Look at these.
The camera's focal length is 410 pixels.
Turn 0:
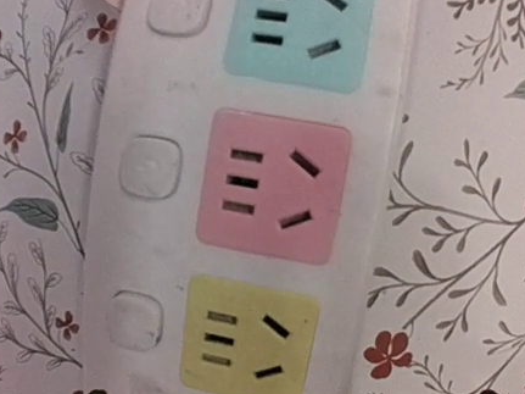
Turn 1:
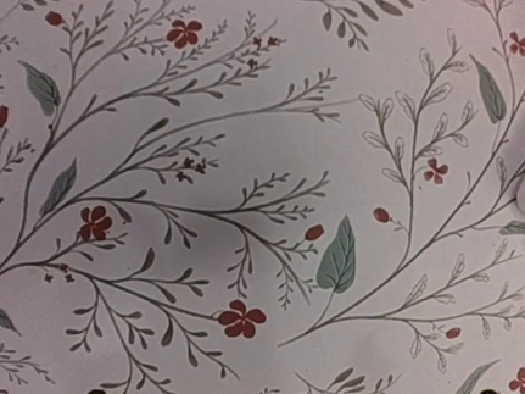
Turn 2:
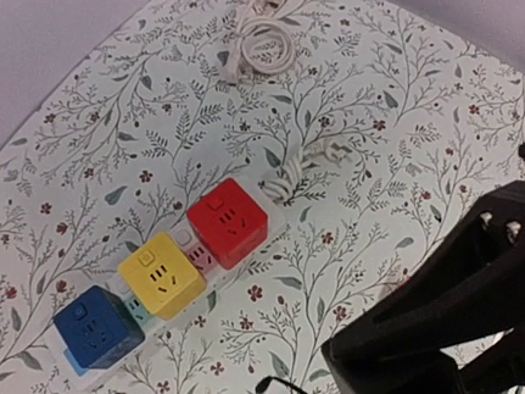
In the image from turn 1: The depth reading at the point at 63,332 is 6.7 inches.
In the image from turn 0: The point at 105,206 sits 4.1 inches from the camera.
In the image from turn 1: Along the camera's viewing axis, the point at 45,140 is 6.6 inches out.
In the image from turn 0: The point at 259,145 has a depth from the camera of 3.9 inches.
